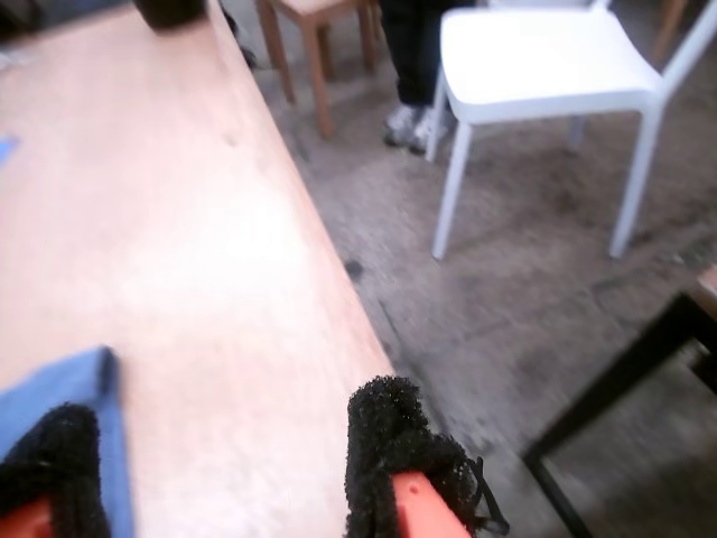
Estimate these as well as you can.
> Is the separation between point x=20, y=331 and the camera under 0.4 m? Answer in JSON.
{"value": true}
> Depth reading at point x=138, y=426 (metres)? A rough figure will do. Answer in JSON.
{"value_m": 0.17}
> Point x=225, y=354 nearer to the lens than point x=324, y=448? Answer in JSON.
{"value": false}
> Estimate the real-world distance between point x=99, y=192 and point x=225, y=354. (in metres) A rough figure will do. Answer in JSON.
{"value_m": 0.15}
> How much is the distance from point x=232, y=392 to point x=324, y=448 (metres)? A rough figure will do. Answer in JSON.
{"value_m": 0.05}
